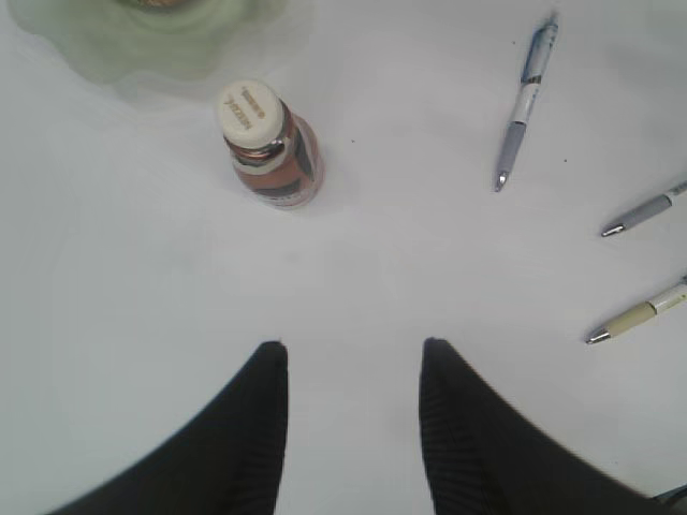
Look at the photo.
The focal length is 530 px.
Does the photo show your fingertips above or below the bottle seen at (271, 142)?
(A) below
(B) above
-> A
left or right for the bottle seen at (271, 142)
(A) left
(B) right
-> A
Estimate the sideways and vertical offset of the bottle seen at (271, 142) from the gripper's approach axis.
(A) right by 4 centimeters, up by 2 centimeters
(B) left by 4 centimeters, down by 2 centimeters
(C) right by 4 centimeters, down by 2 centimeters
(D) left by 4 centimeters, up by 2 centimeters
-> D
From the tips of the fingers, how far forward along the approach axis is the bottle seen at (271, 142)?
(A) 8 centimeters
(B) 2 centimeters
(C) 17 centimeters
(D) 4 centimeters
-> C
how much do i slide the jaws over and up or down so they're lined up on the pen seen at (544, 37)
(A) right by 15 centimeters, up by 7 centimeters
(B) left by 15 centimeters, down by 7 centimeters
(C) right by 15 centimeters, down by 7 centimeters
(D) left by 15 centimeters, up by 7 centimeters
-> A
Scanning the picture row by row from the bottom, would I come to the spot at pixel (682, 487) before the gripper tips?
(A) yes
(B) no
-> A
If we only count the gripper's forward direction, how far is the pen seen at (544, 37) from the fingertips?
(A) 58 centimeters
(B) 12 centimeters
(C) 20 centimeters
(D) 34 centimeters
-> D
